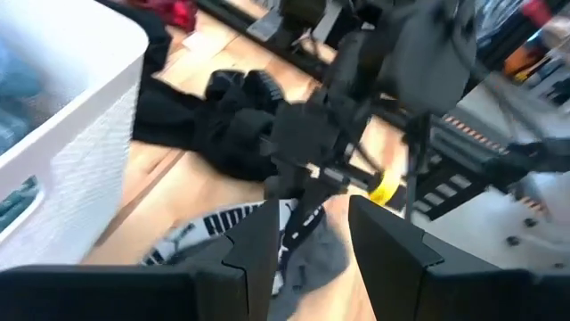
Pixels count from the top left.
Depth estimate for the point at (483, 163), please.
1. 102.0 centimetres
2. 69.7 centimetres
2. 69.7 centimetres
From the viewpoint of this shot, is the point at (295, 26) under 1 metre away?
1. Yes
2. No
1. Yes
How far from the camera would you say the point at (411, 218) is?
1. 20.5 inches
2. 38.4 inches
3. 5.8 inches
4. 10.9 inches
1. 20.5 inches
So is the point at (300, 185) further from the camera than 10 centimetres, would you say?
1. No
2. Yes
2. Yes
